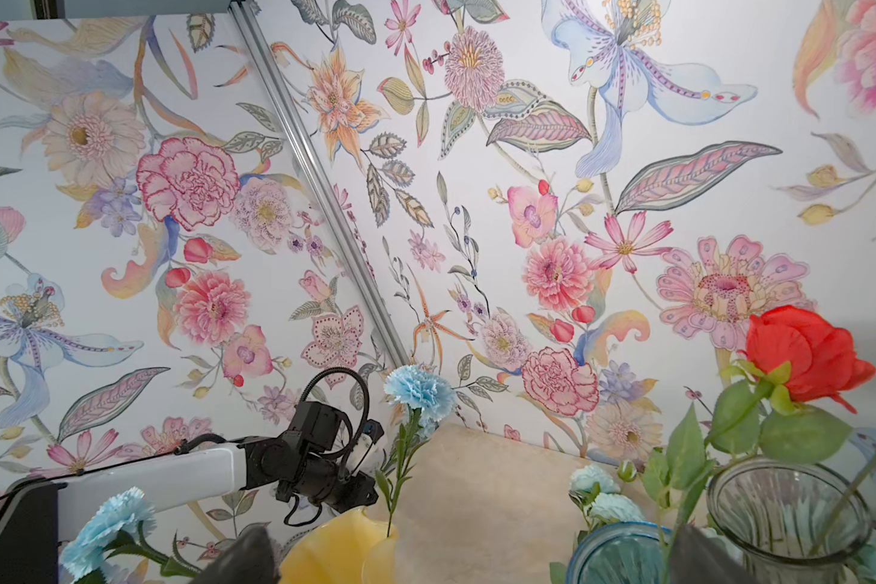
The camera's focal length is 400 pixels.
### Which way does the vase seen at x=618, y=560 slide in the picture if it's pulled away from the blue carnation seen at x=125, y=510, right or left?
right

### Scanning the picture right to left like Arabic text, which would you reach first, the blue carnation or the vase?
the vase

